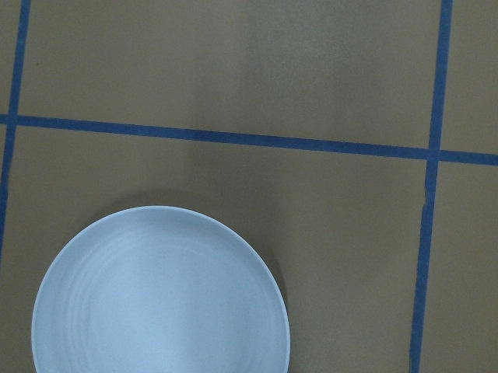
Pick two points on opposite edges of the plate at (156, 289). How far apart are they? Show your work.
Real size ≈ 21.7 cm
Edges: (39, 289), (278, 289)
Apparent size = 278 − 39 = 239 px
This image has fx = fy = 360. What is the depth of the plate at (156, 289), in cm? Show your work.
Depth = focal length × real size ÷ apparent size = 360 × 21.7 ÷ 239 = 32.7 cm
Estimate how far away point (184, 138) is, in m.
0.346
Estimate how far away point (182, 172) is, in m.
0.345
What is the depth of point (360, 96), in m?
0.333
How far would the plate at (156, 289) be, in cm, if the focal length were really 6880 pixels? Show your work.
Depth = focal length × real size ÷ apparent size = 6880 × 21.7 ÷ 239 = 624.7 cm
